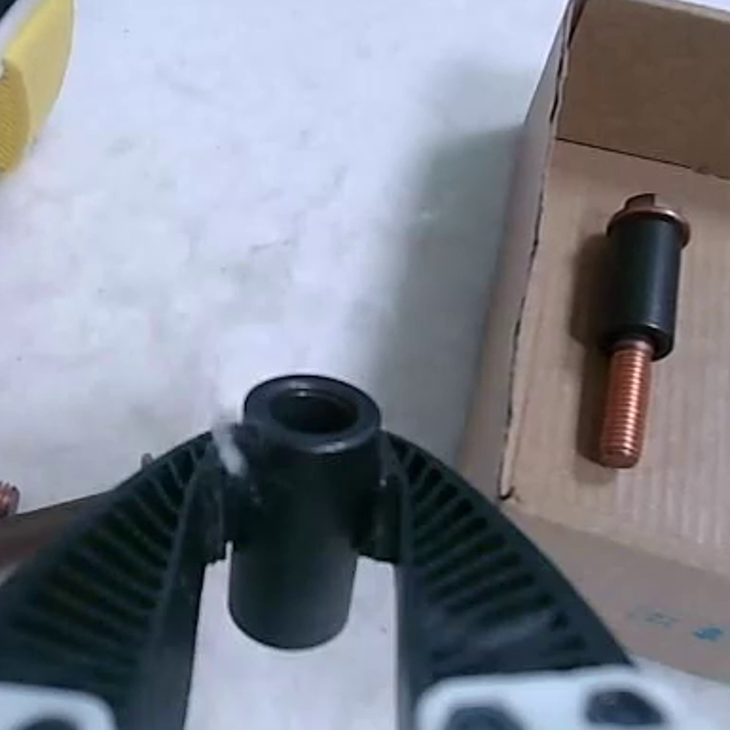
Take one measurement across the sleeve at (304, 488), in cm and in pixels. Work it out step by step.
Actual size ≈ 4.1 cm
Endpoints: (304, 376), (304, 649)
Size in pixels = 649 - 376 = 273 px
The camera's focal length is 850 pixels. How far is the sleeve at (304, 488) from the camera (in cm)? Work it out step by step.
Depth = focal length × actual size / size in pixels = 850 × 4.1 / 273 = 12.8 cm
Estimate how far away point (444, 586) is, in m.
0.095
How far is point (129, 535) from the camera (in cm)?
10.2
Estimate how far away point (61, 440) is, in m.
0.192
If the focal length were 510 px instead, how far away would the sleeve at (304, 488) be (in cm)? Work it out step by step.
Depth = focal length × actual size / size in pixels = 510 × 4.1 / 273 = 7.7 cm
